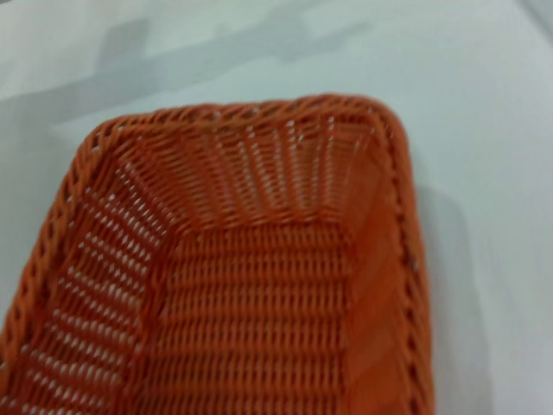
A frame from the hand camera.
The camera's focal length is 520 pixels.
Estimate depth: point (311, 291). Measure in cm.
approximately 32.0 cm

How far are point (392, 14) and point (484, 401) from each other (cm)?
approximately 29.9 cm

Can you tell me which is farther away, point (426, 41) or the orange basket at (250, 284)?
point (426, 41)

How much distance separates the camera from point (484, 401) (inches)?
approximately 10.8 in

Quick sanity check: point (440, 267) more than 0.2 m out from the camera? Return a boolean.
true

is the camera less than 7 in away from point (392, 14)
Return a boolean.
false

